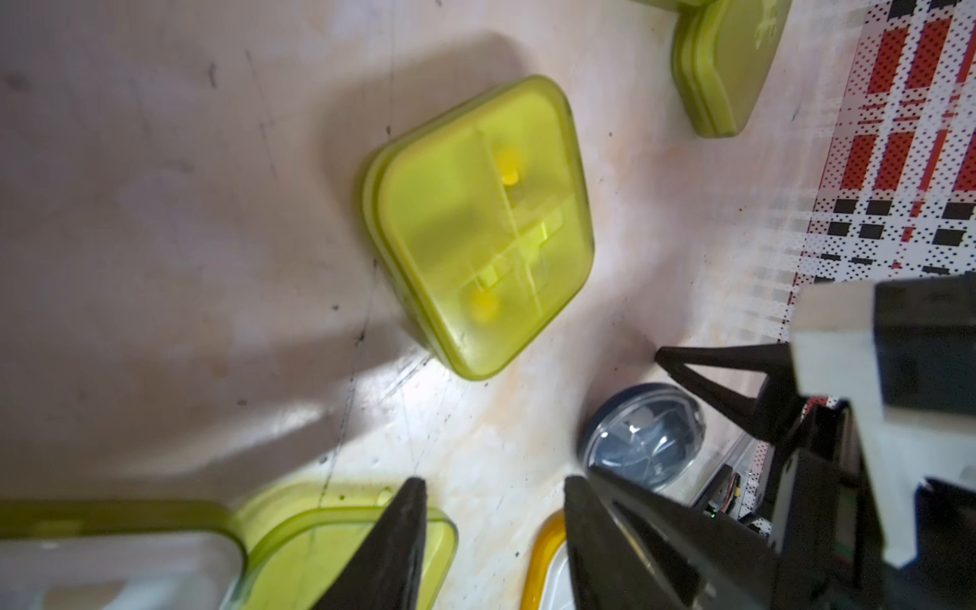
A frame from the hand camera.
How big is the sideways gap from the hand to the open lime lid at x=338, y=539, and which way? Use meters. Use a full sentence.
The left/right displacement of the open lime lid at x=338, y=539 relative to the tool tip is 0.048 m left.
